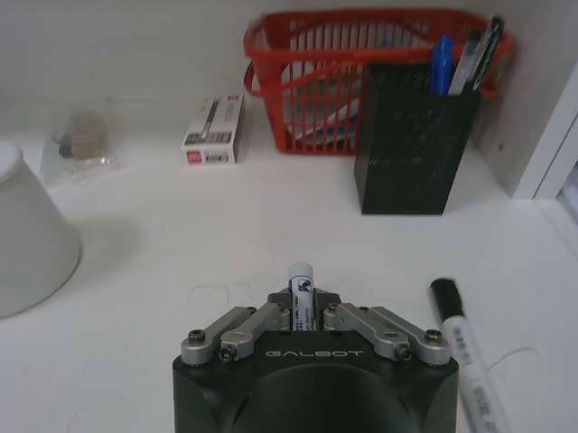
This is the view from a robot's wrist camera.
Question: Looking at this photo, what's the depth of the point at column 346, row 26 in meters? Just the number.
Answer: 0.442

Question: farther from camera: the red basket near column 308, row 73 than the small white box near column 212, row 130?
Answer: No

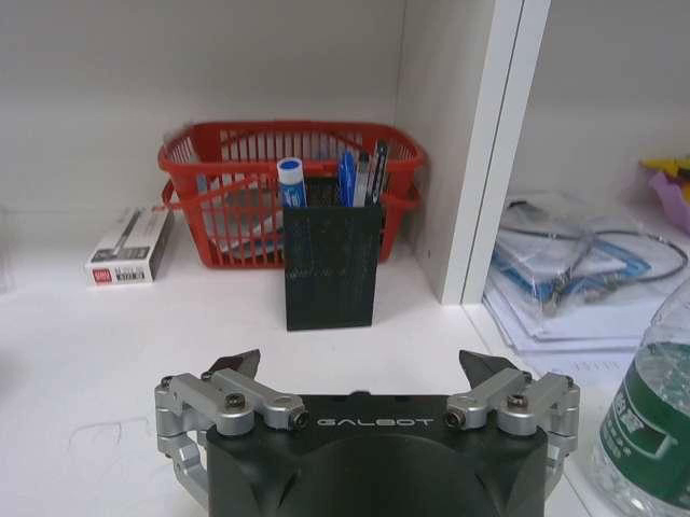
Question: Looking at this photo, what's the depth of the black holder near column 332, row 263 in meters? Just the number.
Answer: 0.322

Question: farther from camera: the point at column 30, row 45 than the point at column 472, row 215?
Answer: Yes

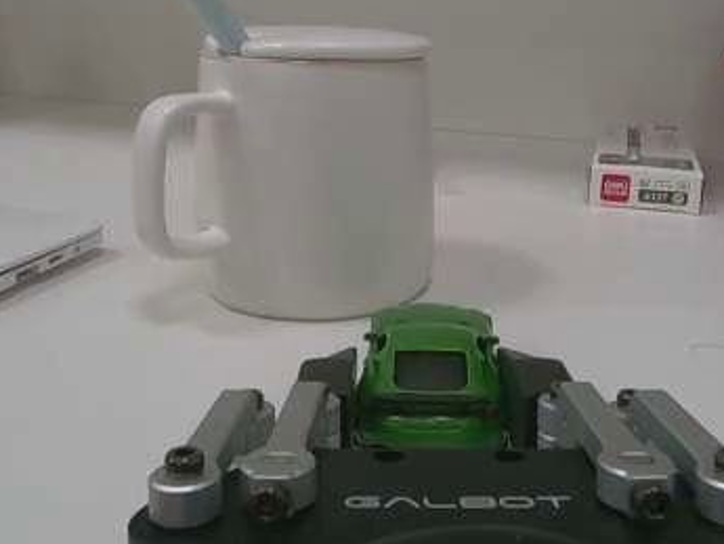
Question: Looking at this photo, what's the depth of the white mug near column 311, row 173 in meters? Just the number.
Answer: 0.268

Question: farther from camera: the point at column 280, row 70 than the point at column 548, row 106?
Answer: No

